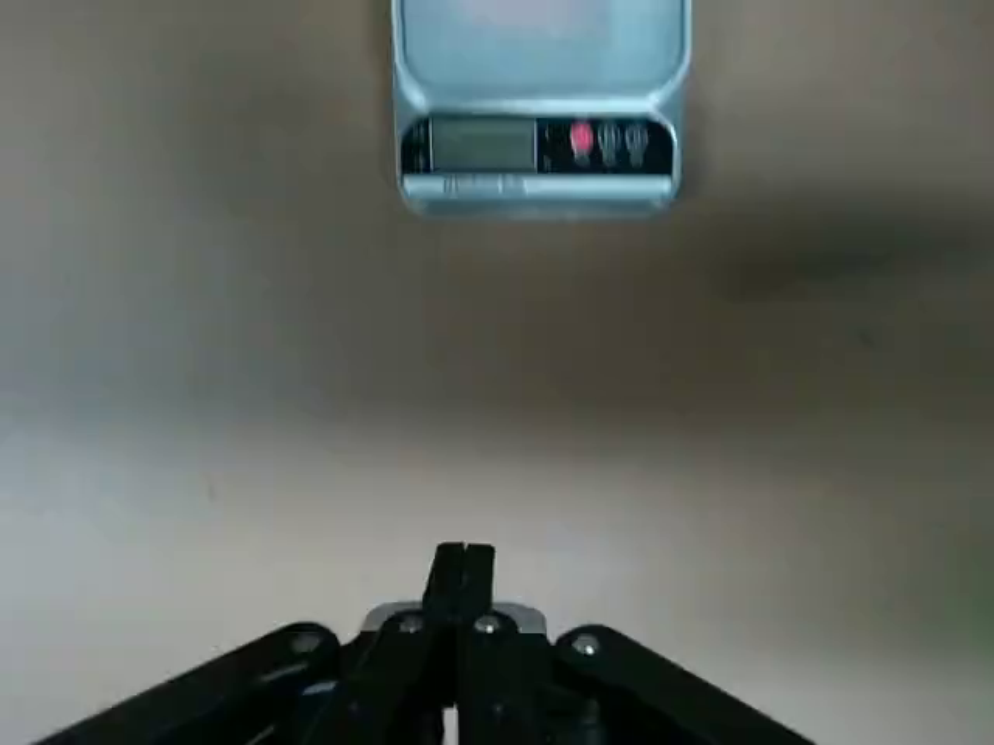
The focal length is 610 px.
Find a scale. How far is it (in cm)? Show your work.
Pixel: (539, 107)
Opposite edges: (395, 108), (682, 108)
Apparent size = 682 - 395 = 287 px
Actual size: about 15.0 cm
Depth = focal length * actual size / apparent size = 610 * 15.0 / 287 = 31.9 cm
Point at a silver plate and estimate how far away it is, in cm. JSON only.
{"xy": [530, 58], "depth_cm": 29.2}
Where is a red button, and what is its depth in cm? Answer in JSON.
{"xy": [581, 132], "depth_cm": 31.2}
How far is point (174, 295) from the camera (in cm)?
32.6
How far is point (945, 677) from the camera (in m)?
0.400
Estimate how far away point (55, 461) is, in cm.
33.5
